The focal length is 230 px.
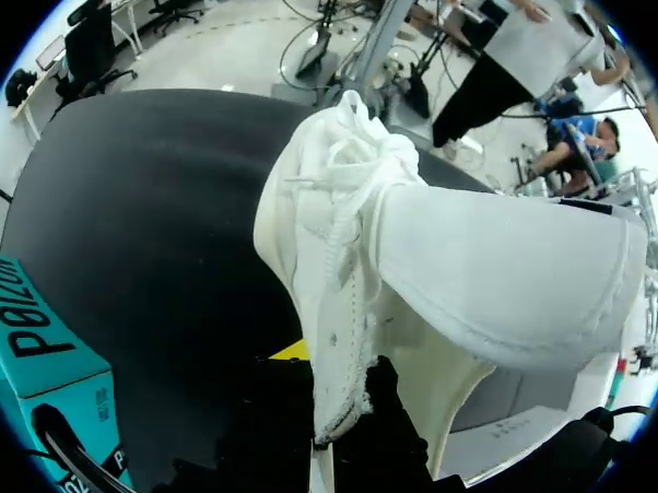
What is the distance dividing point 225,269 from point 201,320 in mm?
56

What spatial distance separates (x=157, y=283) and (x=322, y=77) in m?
1.07

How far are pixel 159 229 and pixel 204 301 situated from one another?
0.10m

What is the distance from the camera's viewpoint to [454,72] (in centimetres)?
157.0

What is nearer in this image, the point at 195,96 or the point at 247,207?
the point at 247,207

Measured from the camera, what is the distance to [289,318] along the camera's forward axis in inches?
8.10

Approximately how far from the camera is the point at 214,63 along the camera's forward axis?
3.838 feet

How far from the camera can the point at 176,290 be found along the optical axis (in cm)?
18.9

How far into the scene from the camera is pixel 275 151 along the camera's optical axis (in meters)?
0.24

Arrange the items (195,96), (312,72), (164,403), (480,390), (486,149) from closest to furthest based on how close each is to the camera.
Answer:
1. (164,403)
2. (480,390)
3. (195,96)
4. (312,72)
5. (486,149)

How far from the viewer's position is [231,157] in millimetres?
232

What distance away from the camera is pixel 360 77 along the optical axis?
79.0 centimetres

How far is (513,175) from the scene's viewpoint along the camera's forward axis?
1486mm

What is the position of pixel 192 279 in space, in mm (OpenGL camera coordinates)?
(-132, -32, -195)

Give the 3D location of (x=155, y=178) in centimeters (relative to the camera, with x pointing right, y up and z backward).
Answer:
(-20.5, 8.1, -20.8)

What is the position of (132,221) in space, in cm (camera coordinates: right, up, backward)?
(-22.4, 2.9, -19.2)

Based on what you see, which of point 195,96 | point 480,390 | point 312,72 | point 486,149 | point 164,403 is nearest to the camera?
point 164,403

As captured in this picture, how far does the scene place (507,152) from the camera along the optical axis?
1552mm

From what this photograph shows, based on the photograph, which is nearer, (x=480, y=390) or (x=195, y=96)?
(x=480, y=390)

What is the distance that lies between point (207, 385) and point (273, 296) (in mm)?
117

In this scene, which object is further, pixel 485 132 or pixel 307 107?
pixel 485 132

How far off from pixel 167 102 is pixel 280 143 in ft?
0.70

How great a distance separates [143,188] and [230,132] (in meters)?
0.13
